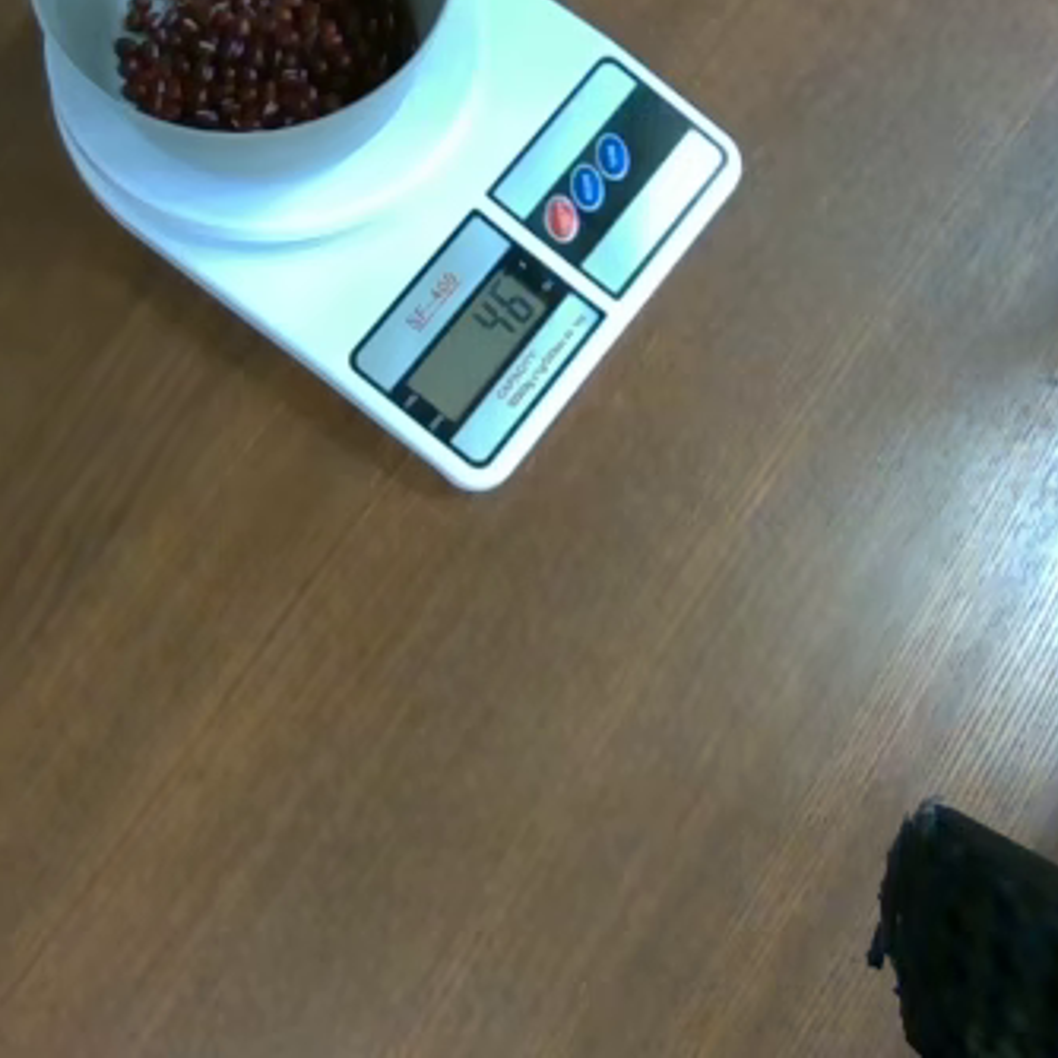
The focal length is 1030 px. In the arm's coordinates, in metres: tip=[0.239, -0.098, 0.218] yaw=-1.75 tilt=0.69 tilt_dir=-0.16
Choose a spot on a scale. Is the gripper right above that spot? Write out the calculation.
Scale: at (445, 267)
Spot straight below the gripper: (428, 768)
Offset right in the picture ≈ 0.003 m
Offset up in the picture ≈ 0.157 m
Picture right, in the arm's axes = (cos(yaw), sin(yaw)) = (cos(-1.75), sin(-1.75)) = (-0.178, -0.984)
Picture up, in the arm's axes = (-sin(yaw), cos(yaw)) = (0.984, -0.178)
Move = offset right × picture right + offset up × picture up = 0.003 × (-0.178, -0.984) + 0.157 × (0.984, -0.178) = (0.154, -0.031) m
New position = tip + move = (0.239, -0.098) + (0.154, -0.031) = (0.393, -0.129) m
Distance to move = √(0.154² + (-0.031)²) = 0.157 m
Lined up (within 0.02 m)? 0.157 ≥ 0.02, so no
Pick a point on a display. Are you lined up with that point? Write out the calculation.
Display: at (495, 324)
Spot straight below the gripper: (428, 768)
Offset right in the picture ≈ 0.019 m
Offset up in the picture ≈ 0.140 m
Picture right, in the arm's axes = (cos(yaw), sin(yaw)) = (cos(-1.75), sin(-1.75)) = (-0.178, -0.984)
Picture up, in the arm's axes = (-sin(yaw), cos(yaw)) = (0.984, -0.178)
Move = offset right × picture right + offset up × picture up = 0.019 × (-0.178, -0.984) + 0.140 × (0.984, -0.178) = (0.134, -0.044) m
New position = tip + move = (0.239, -0.098) + (0.134, -0.044) = (0.373, -0.142) m
Distance to move = √(0.134² + (-0.044)²) = 0.141 m
Lined up (within 0.02 m)? 0.141 ≥ 0.02, so no
